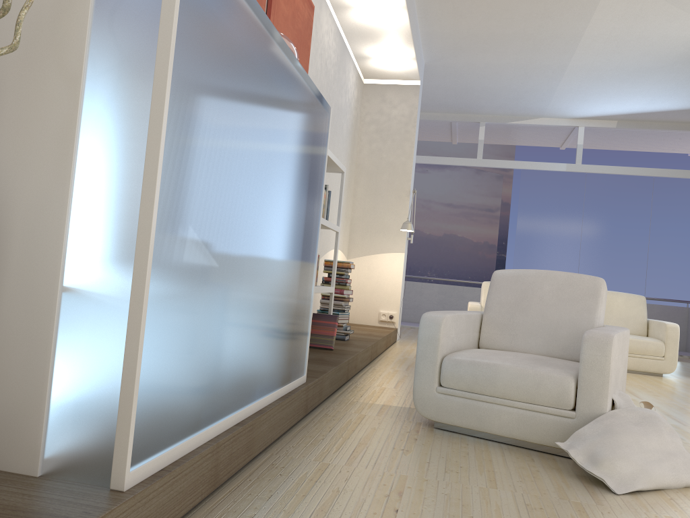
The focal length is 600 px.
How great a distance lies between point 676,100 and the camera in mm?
8223

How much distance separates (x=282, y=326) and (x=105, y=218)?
3.95ft

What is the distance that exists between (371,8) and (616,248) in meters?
5.90

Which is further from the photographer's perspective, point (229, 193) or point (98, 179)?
point (229, 193)

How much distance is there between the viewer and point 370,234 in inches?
293

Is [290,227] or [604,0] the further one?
[604,0]

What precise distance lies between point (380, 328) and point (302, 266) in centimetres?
444

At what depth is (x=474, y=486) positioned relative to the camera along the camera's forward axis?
2.15 metres

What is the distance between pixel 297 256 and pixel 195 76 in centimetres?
122

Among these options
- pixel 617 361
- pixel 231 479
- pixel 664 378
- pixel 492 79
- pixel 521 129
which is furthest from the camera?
pixel 521 129

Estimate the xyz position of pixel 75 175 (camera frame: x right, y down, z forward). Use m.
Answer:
(-0.65, -0.20, 1.44)

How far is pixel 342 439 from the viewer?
2614 mm

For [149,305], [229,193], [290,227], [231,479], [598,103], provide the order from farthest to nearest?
[598,103] > [290,227] > [231,479] > [229,193] > [149,305]

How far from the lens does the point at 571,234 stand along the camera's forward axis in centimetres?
947

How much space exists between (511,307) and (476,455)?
3.54 ft

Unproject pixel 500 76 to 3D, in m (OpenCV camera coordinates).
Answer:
(2.07, -2.43, 7.97)

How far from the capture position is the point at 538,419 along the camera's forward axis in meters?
2.71

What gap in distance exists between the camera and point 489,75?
7.95 m

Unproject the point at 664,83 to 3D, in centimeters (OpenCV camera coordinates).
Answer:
(410, -225, 768)

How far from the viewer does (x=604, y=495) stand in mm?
2188

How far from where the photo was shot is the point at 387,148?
7.45 m

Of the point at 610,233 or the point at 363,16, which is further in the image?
the point at 610,233

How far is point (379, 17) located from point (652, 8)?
2642 millimetres
